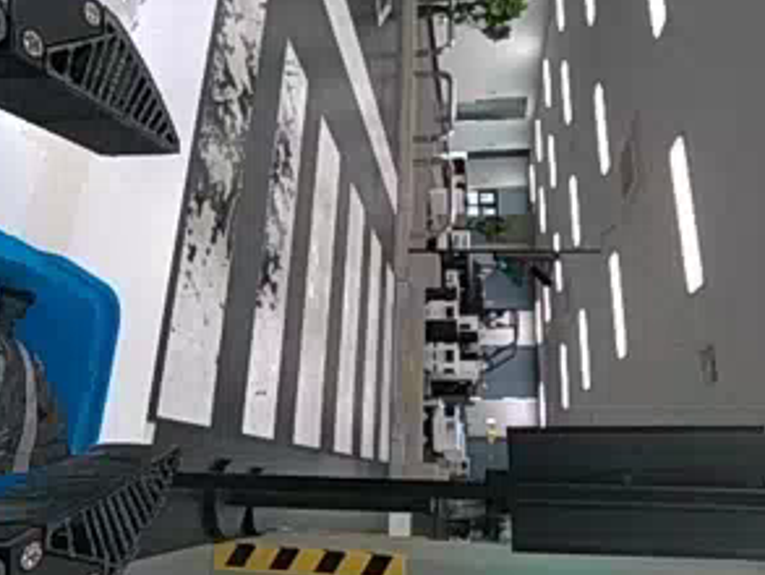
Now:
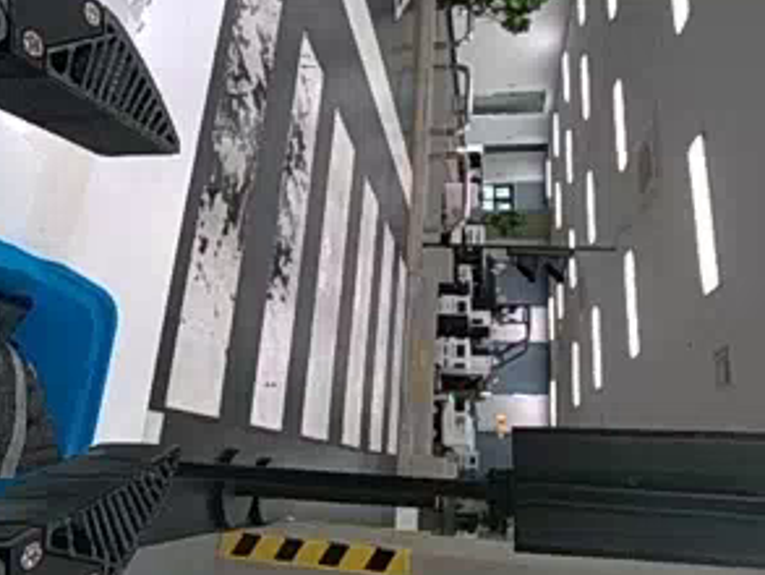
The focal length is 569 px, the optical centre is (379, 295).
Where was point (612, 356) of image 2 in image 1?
[599, 358]
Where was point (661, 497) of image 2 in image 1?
[657, 492]
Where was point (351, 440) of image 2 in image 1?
[342, 448]
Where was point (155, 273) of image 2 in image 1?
[153, 273]
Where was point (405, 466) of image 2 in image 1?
[398, 473]
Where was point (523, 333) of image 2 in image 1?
[511, 337]
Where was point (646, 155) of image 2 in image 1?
[628, 156]
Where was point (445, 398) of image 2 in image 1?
[435, 404]
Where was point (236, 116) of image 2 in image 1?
[222, 124]
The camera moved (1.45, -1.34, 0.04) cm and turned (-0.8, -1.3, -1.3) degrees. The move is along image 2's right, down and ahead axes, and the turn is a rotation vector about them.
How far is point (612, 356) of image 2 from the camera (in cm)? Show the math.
In image 1: (599, 358)
Lens distortion: small
Corrected for the turn = (599, 358) rotated by (0.8, 1.3, 1.3) degrees = (612, 356)
Parallax in x = 612 - 612 = 0 px, too small to triangulate
Depth by eye ≈ 768.3 cm
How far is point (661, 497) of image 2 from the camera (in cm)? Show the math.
In image 1: (657, 492)
Lens distortion: small
Corrected for the turn = (657, 492) rotated by (0.8, 1.3, 1.3) degrees = (667, 492)
Parallax in x = 667 - 661 = 6 px, too small to triangulate
Depth by eye ≈ 143.3 cm
